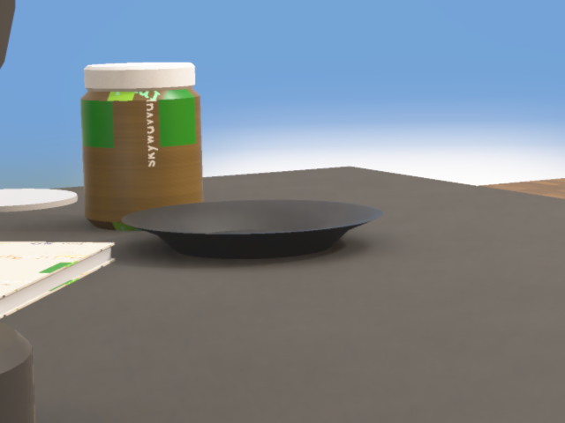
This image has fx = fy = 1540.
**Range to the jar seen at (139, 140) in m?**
0.905

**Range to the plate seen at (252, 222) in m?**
0.889

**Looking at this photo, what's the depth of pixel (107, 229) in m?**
0.926

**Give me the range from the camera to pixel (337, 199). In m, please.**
1.050

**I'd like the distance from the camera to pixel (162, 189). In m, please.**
0.912

